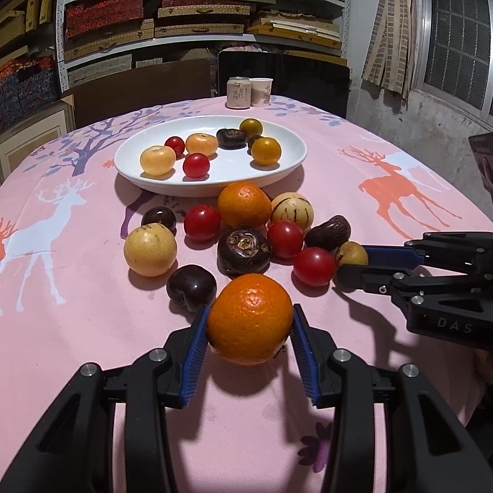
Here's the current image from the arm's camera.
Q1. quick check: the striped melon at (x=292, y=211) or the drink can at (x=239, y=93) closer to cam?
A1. the striped melon

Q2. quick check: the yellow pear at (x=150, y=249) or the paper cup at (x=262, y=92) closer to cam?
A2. the yellow pear

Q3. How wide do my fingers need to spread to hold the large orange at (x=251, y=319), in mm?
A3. 37 millimeters

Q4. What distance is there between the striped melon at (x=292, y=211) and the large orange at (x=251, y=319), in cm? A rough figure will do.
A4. 12 centimeters

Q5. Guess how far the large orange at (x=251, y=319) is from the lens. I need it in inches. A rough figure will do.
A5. 4 inches

